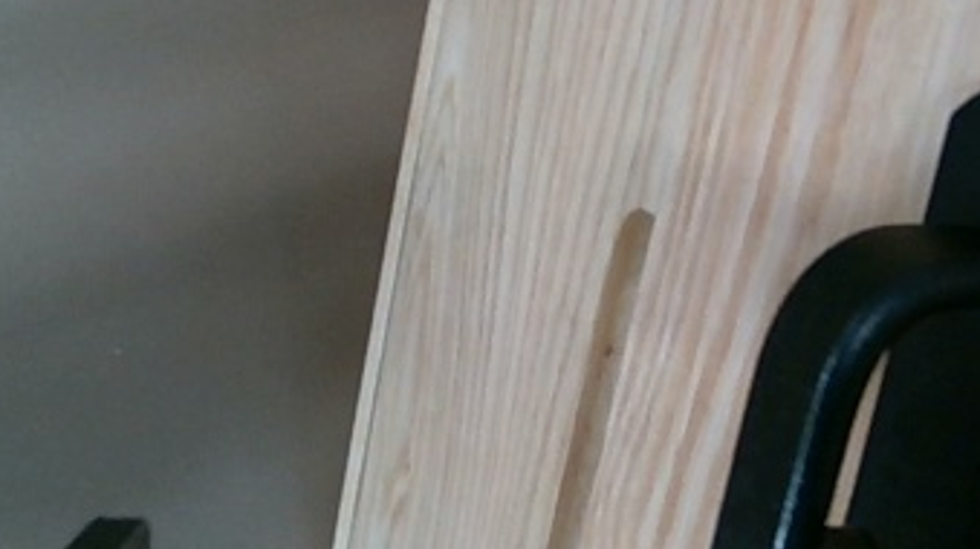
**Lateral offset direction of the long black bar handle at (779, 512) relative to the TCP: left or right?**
Right.

